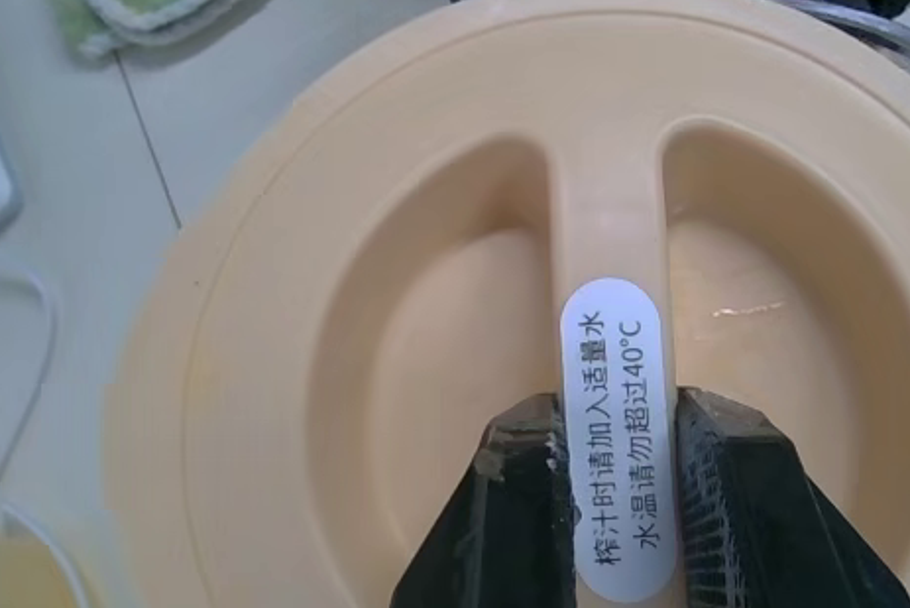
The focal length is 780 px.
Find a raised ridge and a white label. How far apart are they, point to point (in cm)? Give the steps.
Raised ridge: pixel (608, 213), depth ≈ 10.6 cm
White label: pixel (612, 449), depth ≈ 9.9 cm
Gap across the image ≈ 3.1 cm
Depth gap = 10.6 − 9.9 = 0.7 cm
Total distance = √(gap across the image² + depth gap²) = √(3.1² + 0.7²) = 3.2 cm
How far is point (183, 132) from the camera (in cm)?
38.2
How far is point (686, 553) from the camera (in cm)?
9.6
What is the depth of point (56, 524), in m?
0.359
